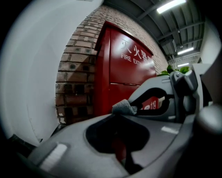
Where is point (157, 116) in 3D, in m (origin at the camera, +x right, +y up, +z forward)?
(0.075, -0.048, 0.067)

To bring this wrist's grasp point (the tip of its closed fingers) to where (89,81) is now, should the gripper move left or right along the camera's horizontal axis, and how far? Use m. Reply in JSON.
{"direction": "left", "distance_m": 0.140}

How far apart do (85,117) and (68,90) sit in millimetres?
174

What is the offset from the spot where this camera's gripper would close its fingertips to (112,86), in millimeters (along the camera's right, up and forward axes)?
(-9, 57, 7)

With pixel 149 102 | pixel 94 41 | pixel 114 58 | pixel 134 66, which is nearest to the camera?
pixel 114 58

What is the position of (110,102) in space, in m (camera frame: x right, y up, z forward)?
(-0.006, -0.030, 0.111)

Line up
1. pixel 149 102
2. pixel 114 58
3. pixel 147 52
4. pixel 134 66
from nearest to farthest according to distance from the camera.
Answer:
pixel 114 58 < pixel 134 66 < pixel 149 102 < pixel 147 52

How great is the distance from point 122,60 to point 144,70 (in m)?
0.114

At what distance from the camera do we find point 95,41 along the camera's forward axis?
0.300 metres

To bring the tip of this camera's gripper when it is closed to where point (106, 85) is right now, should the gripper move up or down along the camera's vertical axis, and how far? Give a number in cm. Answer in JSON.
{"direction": "up", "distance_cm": 5.9}

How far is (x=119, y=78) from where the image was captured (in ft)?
0.418

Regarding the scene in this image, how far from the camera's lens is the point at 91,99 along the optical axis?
0.897ft

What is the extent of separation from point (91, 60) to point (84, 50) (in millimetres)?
85

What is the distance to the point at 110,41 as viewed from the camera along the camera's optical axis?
124mm

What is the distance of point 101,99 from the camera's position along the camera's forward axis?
0.109 meters

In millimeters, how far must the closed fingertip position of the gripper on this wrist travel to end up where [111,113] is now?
13

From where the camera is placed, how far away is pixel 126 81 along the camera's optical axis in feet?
0.447

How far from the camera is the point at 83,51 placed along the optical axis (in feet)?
0.867

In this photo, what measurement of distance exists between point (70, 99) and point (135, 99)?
29.3 cm

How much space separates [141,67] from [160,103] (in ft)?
3.382

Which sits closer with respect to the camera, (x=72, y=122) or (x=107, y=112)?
(x=107, y=112)

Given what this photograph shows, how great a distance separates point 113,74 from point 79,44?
0.365 meters

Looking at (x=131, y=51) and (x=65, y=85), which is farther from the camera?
(x=65, y=85)

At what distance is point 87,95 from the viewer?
0.265 m

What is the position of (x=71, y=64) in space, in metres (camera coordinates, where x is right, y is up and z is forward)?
(-0.234, 0.131, 0.232)

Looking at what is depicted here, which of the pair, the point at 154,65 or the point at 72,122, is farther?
the point at 154,65

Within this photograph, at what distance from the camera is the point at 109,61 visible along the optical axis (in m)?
0.118
